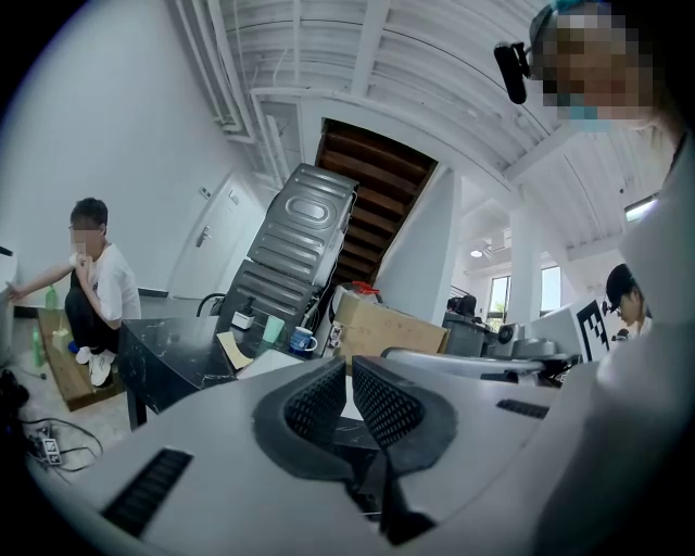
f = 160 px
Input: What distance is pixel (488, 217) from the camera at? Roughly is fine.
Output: Somewhere near 140 in.
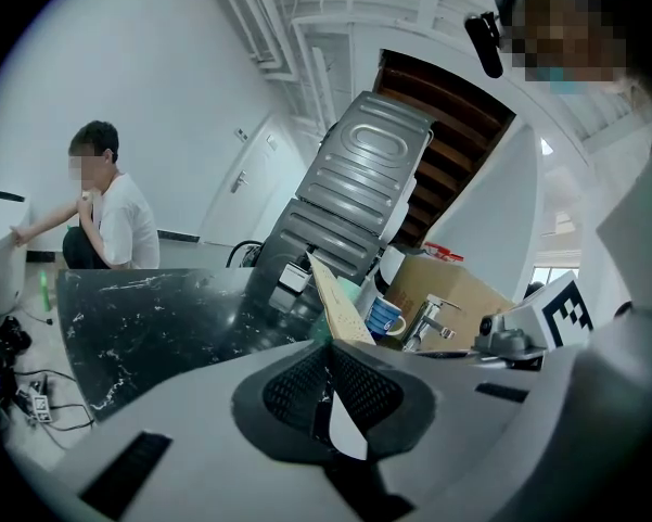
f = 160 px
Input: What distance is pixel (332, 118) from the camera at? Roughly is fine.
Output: Somewhere near 69 in.
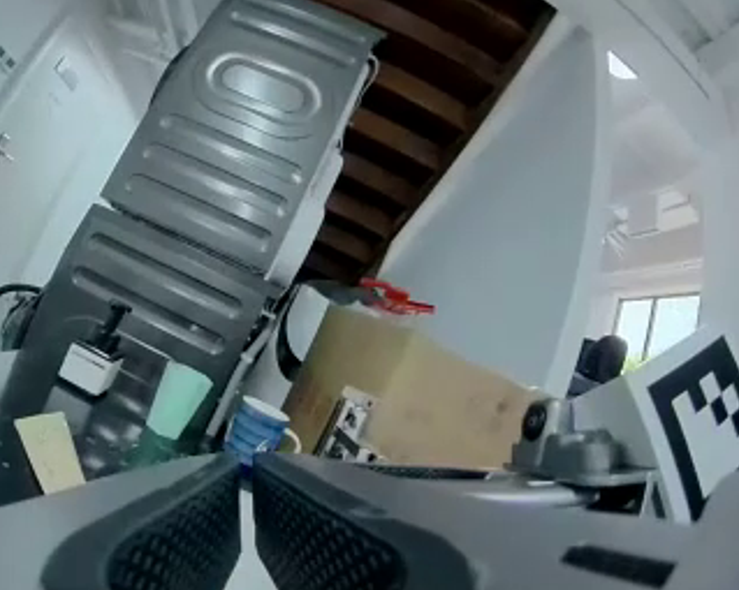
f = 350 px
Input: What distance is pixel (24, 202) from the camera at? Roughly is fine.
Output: Somewhere near 62 in.
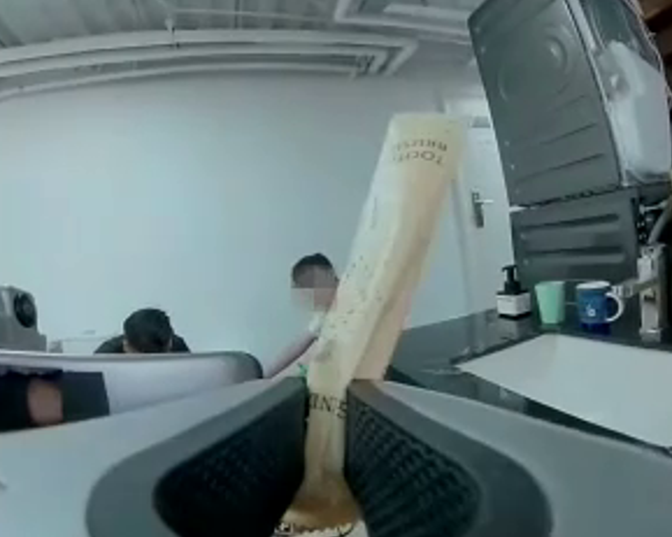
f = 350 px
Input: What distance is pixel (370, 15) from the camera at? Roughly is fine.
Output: Somewhere near 75 in.
